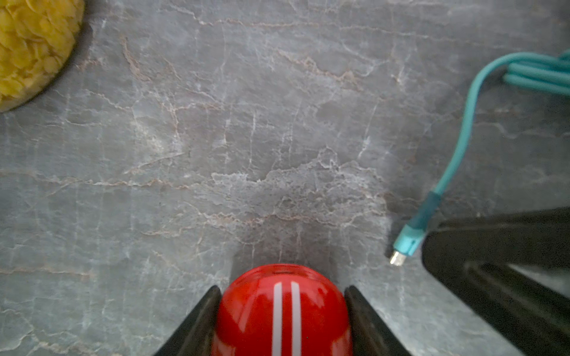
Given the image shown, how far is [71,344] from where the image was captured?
110 millimetres

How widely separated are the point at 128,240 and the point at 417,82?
0.181 meters

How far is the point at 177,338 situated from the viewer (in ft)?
0.196

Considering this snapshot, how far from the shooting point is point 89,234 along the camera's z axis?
0.371 feet

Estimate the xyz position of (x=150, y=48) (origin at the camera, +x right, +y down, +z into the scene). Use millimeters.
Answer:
(-78, -73, 118)

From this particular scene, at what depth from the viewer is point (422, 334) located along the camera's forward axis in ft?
0.338

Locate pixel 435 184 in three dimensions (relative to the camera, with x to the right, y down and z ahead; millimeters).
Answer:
(82, 2, 107)

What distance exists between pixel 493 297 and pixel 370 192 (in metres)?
0.057

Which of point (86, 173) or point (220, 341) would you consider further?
point (86, 173)

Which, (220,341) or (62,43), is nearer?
(220,341)

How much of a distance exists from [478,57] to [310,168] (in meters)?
0.109

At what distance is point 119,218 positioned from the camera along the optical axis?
11.3 cm

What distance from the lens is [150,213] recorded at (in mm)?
112

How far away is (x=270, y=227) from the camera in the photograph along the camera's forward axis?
4.30 inches

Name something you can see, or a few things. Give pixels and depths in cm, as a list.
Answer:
- electric shaver (282, 311): 7.1 cm
- plug (410, 241): 9.9 cm

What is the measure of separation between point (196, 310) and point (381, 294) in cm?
9.0

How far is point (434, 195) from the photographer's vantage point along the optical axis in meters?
0.105

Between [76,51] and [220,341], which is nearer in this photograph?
[220,341]
